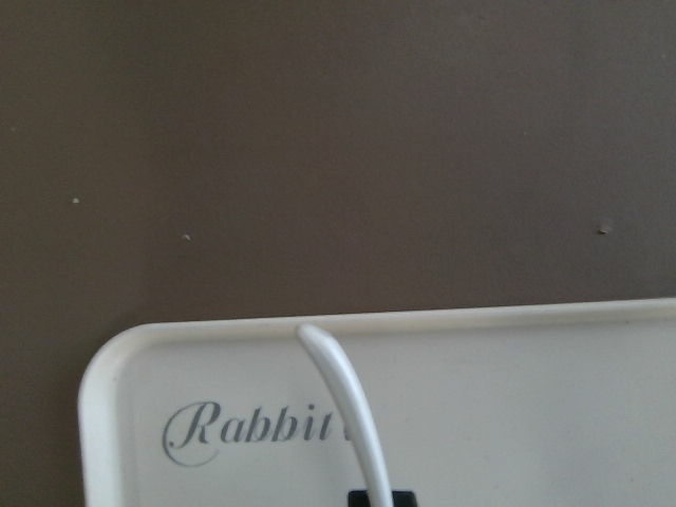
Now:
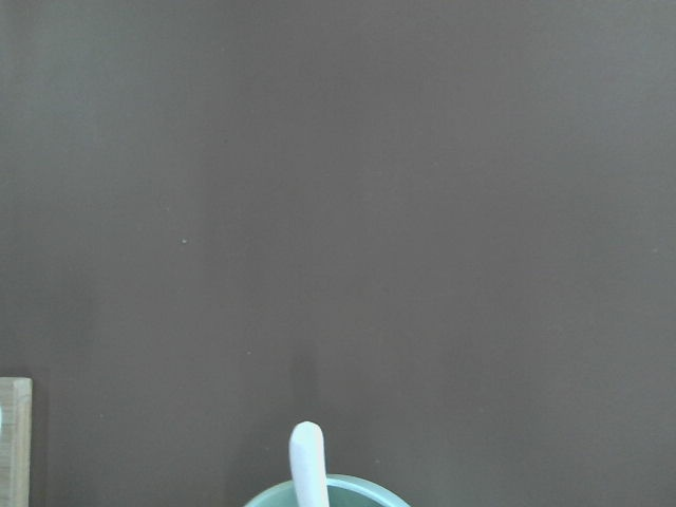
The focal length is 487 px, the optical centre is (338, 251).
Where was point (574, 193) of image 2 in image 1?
out of view
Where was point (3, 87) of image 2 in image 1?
out of view
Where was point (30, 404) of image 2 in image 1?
out of view
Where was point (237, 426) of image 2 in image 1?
out of view
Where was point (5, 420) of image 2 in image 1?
out of view
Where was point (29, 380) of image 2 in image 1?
out of view
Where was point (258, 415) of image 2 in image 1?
out of view
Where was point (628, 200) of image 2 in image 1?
out of view
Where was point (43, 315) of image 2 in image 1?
out of view
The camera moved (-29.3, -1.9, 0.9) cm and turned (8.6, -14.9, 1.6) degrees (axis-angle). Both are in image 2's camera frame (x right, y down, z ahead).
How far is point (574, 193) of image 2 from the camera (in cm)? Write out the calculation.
Same point in image 1: out of view, so can't triangulate
Depth: about 26.2 cm
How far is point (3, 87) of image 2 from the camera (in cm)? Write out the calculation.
Same point in image 1: out of view, so can't triangulate
Depth: about 42.0 cm
